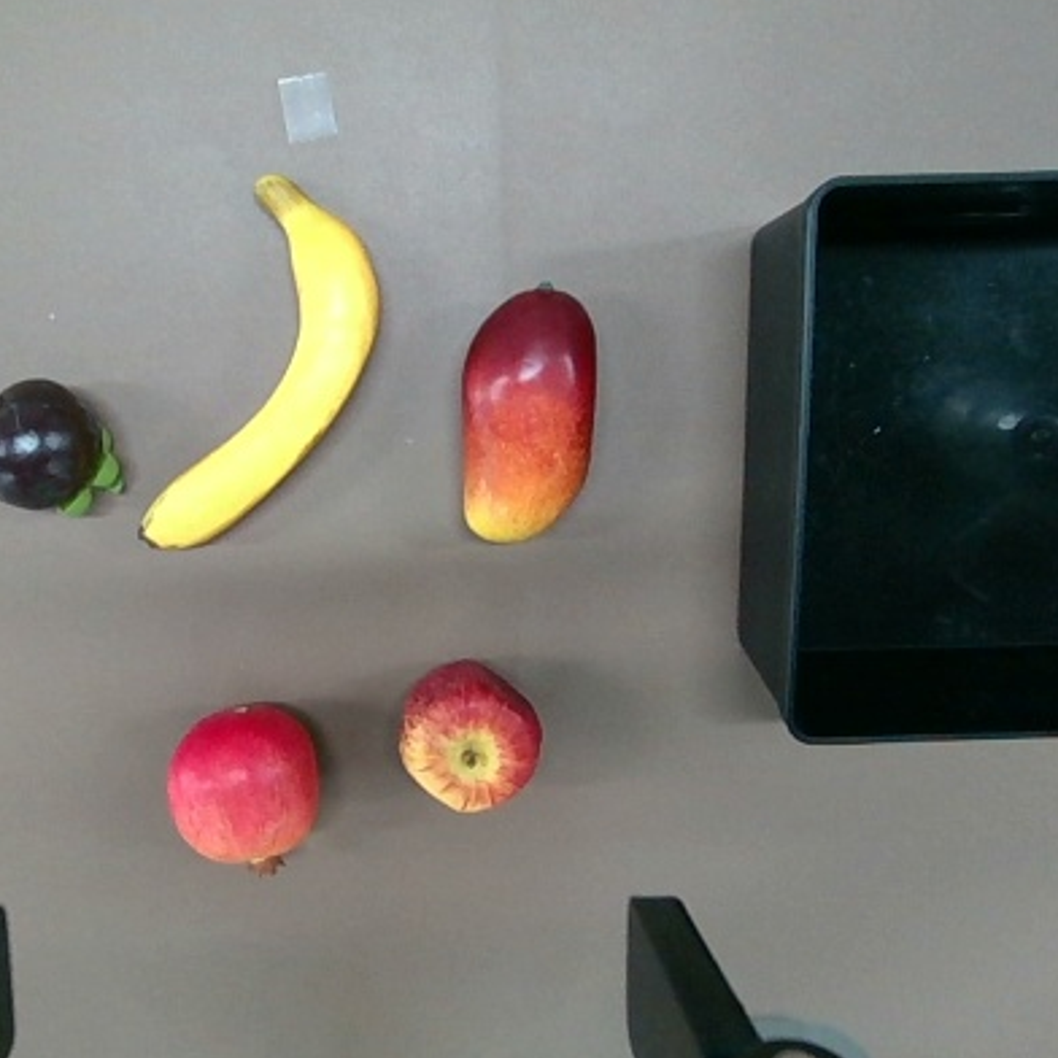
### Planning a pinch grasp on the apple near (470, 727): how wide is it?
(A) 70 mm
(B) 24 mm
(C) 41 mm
(A) 70 mm

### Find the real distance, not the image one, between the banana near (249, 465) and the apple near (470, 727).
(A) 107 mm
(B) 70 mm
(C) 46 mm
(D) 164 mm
(D) 164 mm

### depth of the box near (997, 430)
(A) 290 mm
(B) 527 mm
(B) 527 mm

